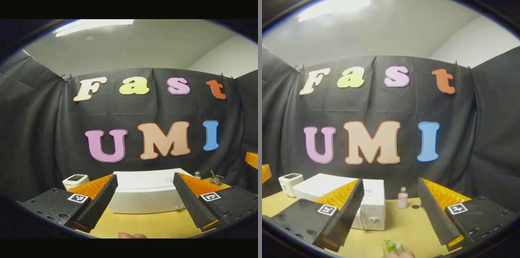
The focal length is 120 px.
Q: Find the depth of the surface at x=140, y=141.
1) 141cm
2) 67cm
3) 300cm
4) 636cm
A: 2)
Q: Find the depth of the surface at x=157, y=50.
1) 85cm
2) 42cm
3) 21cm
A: 1)
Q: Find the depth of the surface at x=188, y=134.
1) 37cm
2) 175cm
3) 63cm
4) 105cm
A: 3)
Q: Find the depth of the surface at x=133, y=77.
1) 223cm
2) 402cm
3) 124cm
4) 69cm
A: 4)
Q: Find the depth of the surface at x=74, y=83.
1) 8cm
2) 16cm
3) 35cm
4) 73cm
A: 4)
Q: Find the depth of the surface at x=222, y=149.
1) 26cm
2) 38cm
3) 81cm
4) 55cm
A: 4)
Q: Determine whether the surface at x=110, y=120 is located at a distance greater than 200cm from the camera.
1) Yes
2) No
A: 2)
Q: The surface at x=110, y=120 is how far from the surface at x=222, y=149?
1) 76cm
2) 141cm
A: 1)
